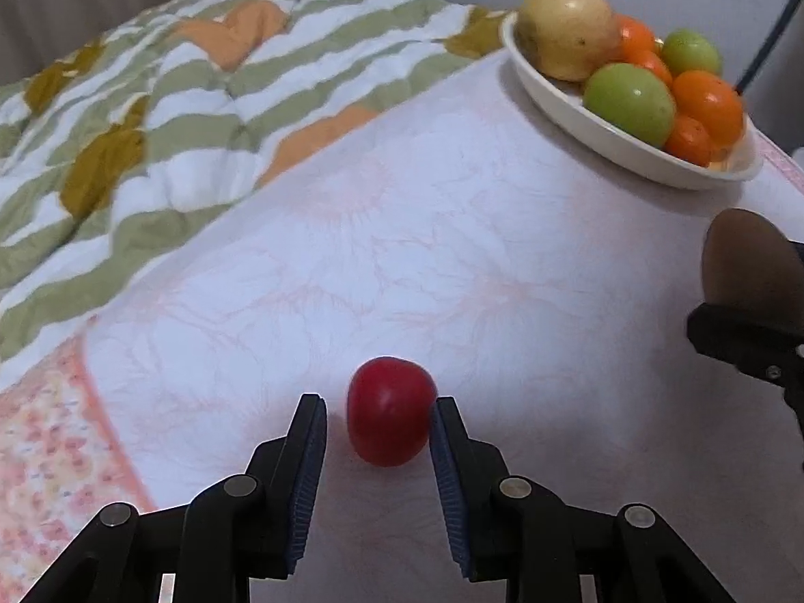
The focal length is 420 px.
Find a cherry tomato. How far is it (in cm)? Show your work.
Pixel: (391, 394)
Edge pixels: (377, 465), (399, 359)
Span in the image = sqrt((399 - 377)^2 + (465 - 359)^2) = 108 px
Physical span: about 3.4 cm
Depth = focal length * physical span / span in the image = 420 * 3.4 / 108 = 13.2 cm
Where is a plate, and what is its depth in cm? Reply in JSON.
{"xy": [561, 100], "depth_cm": 18.5}
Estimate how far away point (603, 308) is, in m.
0.16
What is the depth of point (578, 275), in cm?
17.2
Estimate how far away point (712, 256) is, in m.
0.12
